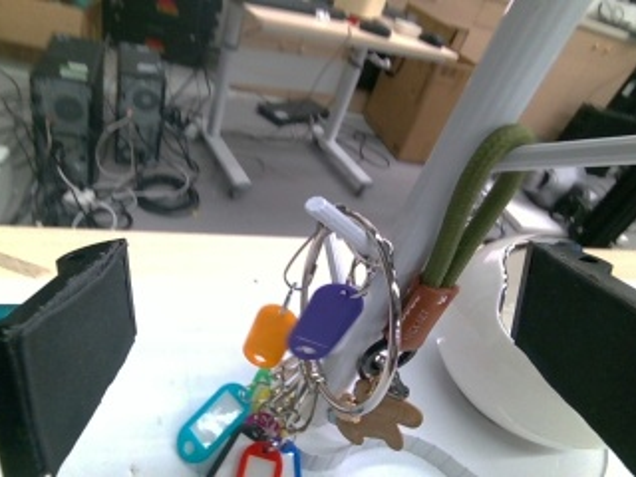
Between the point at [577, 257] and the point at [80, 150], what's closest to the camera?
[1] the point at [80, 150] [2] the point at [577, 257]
[2] the point at [577, 257]
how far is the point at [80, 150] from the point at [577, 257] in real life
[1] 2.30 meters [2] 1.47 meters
[2] 1.47 meters
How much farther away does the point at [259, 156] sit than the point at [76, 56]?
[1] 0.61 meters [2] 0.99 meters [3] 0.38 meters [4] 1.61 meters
[1] 0.61 meters
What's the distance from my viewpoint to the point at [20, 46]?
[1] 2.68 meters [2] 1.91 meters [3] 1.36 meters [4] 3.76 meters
[2] 1.91 meters
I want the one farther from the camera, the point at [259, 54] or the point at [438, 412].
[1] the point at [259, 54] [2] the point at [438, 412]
[1] the point at [259, 54]
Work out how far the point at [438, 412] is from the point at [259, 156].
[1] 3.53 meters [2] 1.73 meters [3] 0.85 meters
[2] 1.73 meters
